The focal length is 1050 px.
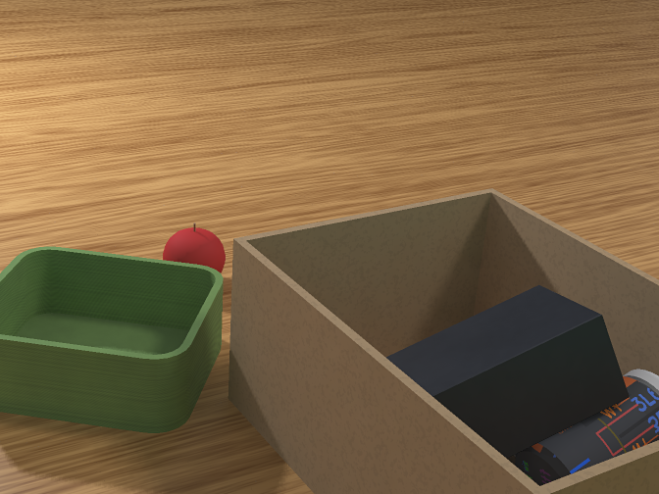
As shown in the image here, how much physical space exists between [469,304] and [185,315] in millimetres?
302

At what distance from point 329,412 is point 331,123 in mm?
983

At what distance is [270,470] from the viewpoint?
91.5 centimetres

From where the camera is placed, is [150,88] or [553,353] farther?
[150,88]

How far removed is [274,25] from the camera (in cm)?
233.6

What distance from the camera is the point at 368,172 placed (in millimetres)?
1570

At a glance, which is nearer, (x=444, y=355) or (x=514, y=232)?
(x=444, y=355)

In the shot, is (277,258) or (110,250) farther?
(110,250)

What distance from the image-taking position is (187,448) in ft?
3.07

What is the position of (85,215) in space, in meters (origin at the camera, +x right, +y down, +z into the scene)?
(-0.317, -0.041, 1.367)

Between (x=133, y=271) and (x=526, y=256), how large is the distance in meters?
0.40

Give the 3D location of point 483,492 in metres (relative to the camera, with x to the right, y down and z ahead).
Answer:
(0.100, 0.159, 0.685)

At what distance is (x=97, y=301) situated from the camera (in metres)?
1.12

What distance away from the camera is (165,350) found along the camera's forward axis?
42.35 inches

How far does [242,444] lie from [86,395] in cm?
14.7

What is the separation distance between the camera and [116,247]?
50.70 inches

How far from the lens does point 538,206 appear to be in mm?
1499
